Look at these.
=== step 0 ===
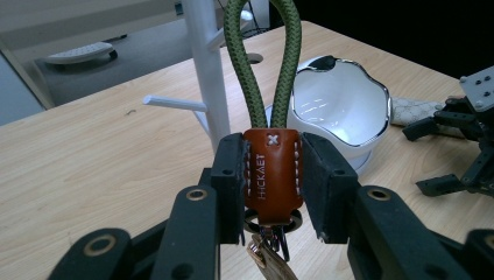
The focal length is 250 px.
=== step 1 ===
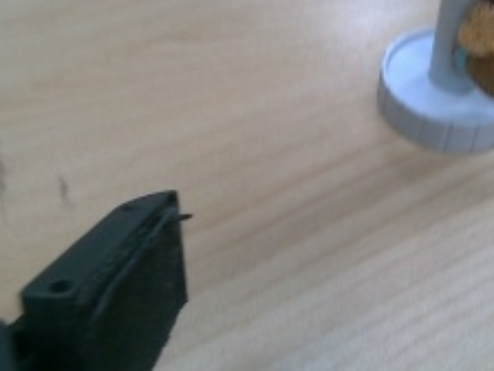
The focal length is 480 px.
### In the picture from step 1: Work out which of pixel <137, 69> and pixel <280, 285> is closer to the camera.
pixel <280, 285>

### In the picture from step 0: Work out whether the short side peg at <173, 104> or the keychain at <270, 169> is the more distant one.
the short side peg

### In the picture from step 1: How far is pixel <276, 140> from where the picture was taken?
around 188 mm

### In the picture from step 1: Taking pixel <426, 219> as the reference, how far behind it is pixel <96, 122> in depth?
around 48 mm

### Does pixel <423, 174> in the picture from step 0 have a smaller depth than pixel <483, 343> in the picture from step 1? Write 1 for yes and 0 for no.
0

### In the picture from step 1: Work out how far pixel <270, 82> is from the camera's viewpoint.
around 207 mm

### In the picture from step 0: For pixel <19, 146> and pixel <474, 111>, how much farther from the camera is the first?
around 103 mm

